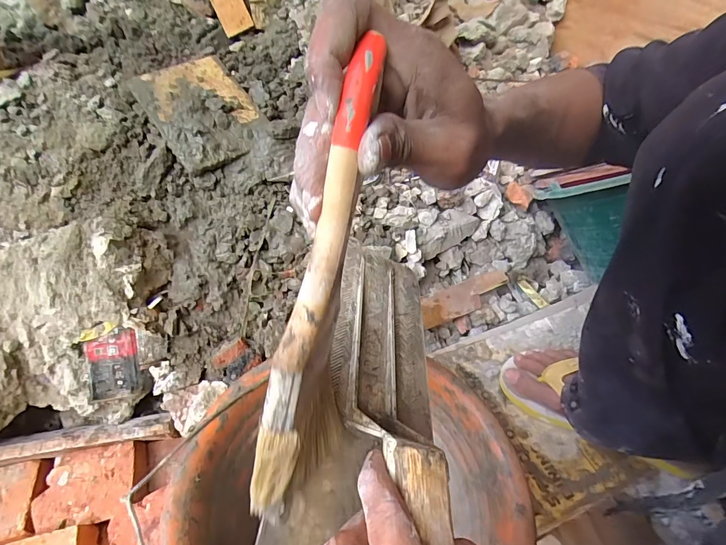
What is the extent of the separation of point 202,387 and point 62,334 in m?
0.170

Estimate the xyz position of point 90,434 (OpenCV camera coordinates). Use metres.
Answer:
(-0.319, 0.190, 0.454)

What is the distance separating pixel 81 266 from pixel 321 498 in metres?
0.427

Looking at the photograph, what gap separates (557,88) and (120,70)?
62.8 cm

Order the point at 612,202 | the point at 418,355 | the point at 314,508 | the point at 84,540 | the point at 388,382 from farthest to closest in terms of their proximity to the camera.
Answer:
the point at 612,202 > the point at 84,540 > the point at 418,355 > the point at 388,382 > the point at 314,508

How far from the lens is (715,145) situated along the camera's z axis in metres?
0.185

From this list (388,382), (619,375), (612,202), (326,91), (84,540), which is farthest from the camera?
(612,202)

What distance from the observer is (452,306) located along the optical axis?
0.591 metres

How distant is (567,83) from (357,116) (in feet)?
0.777

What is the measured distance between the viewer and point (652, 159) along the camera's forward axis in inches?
8.87

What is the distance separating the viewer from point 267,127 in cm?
58.0

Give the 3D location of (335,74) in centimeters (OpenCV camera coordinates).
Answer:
(-1.0, -7.1, 13.9)

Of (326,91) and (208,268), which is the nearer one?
(326,91)

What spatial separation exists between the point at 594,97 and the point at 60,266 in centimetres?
56.6

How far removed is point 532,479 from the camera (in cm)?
42.6

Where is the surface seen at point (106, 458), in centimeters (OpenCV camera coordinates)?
(-29.9, 21.7, 45.1)

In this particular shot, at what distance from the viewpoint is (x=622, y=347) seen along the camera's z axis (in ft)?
1.009

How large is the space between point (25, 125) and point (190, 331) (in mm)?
368

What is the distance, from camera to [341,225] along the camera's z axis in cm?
16.0

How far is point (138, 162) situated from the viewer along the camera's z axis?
1.811 feet

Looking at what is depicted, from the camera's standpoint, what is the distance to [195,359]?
51.1cm

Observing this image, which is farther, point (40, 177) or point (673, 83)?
point (40, 177)

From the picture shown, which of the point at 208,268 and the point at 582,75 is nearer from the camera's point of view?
the point at 582,75
